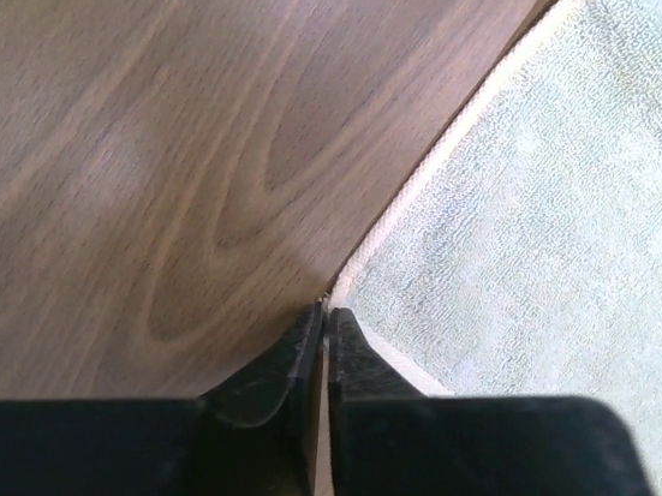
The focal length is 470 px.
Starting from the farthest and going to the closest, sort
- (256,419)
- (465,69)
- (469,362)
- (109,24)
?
(469,362) → (465,69) → (109,24) → (256,419)

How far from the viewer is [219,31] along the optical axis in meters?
0.13

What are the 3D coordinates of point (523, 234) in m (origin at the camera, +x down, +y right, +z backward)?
(-0.005, 0.070, -0.168)

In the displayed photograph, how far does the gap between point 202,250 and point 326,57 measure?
67mm

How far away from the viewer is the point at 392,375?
8.9 cm

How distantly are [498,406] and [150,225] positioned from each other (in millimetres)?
122

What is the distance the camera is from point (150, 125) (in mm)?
129

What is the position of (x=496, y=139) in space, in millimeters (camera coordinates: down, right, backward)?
(-36, 56, -157)

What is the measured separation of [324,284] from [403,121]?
2.24 inches

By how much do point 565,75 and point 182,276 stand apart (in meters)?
0.14

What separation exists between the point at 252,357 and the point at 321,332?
0.03 m

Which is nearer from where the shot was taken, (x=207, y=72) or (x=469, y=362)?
(x=207, y=72)

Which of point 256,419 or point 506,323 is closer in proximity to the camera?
point 256,419

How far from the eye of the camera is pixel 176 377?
148 millimetres

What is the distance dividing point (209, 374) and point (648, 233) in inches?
6.93

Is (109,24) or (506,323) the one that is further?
(506,323)

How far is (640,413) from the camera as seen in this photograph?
0.686 feet

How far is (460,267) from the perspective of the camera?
0.17m

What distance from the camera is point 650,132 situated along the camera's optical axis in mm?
172

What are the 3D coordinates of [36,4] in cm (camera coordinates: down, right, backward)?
(-5.9, -7.1, -11.7)

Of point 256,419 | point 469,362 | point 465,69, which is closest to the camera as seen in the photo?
point 256,419

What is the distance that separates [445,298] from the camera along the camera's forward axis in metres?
0.17

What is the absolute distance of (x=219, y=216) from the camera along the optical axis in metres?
0.14
